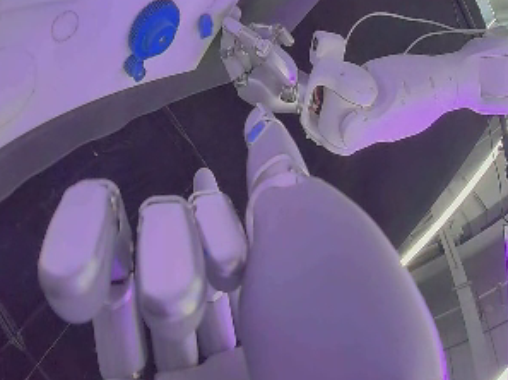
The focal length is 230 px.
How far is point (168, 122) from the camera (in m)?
0.92
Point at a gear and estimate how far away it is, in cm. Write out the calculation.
Pixel: (154, 24)
Opposite edges: (153, 2), (153, 57)
Size in the image = 57 − 2 = 55 px
Actual size ≈ 4.9 cm
Depth = focal length × actual size / size in the image = 230 × 4.9 / 55 = 20.5 cm
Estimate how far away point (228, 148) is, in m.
0.98
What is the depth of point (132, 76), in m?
0.22
